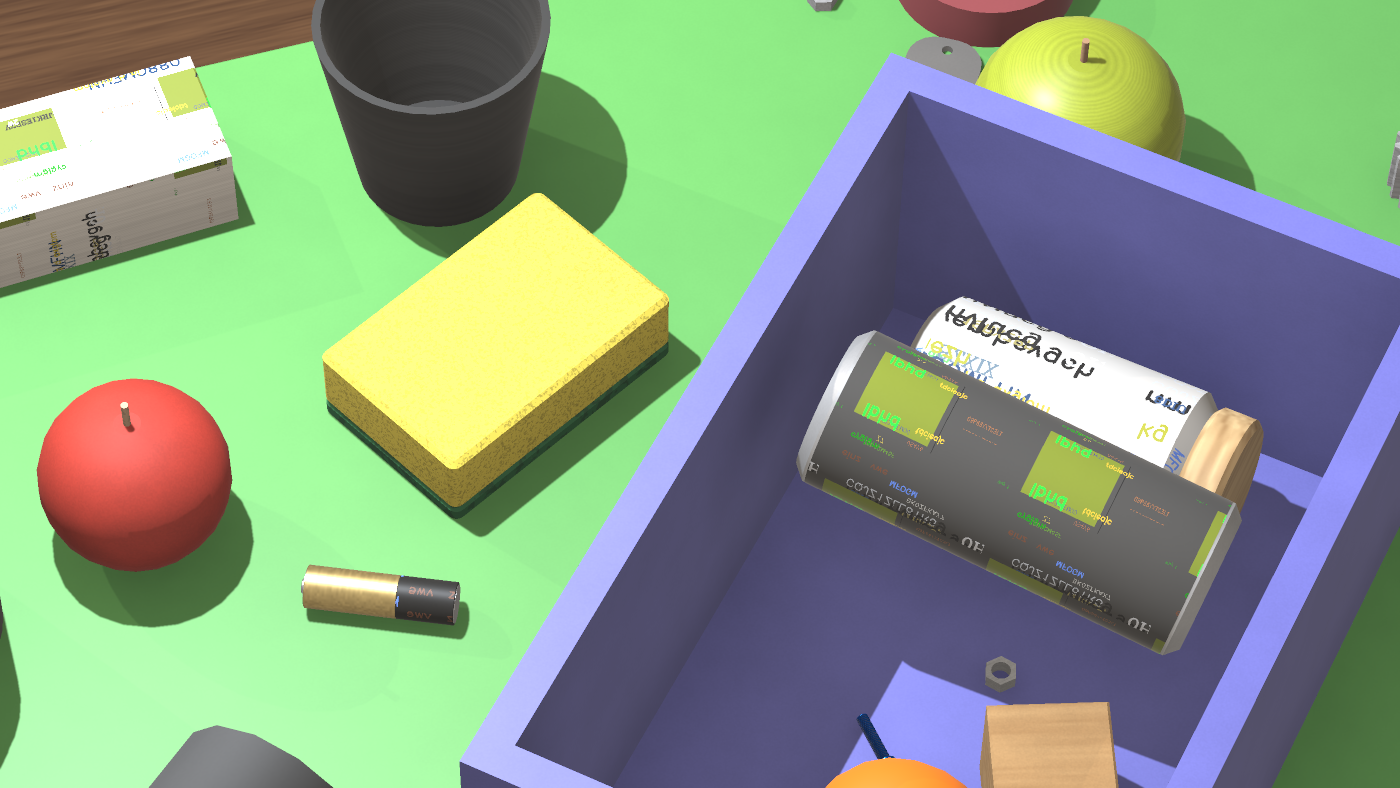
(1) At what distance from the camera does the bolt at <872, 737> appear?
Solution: around 1.52 m
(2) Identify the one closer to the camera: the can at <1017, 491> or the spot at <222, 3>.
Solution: the can at <1017, 491>
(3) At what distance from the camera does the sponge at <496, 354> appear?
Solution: around 1.58 m
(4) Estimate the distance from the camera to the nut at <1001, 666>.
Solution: around 1.54 m
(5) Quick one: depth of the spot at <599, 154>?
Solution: around 1.67 m
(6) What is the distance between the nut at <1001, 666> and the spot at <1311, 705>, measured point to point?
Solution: around 0.10 m
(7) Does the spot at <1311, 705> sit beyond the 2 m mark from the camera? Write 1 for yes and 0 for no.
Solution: 0
